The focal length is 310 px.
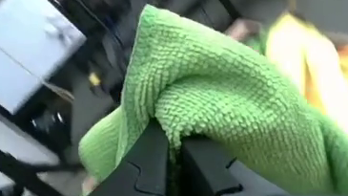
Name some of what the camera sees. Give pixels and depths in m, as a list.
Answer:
- green towel (216, 115): 0.099 m

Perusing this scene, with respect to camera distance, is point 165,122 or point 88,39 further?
point 88,39

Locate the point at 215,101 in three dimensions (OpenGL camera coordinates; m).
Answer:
(0.013, -0.001, -0.103)

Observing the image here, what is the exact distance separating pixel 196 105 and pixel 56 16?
11.909 feet

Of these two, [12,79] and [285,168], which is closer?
[285,168]

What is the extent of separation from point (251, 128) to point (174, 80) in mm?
29

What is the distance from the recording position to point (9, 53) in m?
3.31

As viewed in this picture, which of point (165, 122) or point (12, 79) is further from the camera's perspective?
point (12, 79)

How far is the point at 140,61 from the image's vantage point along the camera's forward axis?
110mm

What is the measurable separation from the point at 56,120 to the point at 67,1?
140.4 centimetres

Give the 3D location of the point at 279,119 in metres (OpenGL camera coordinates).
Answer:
(0.034, -0.007, -0.105)

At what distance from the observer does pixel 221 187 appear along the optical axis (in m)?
0.07

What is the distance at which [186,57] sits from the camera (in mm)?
106

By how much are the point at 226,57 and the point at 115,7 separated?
3656 mm

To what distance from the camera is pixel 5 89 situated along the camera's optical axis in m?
3.37

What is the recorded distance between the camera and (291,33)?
0.73m

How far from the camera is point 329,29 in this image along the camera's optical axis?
221.6cm

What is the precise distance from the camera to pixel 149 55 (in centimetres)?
10.9
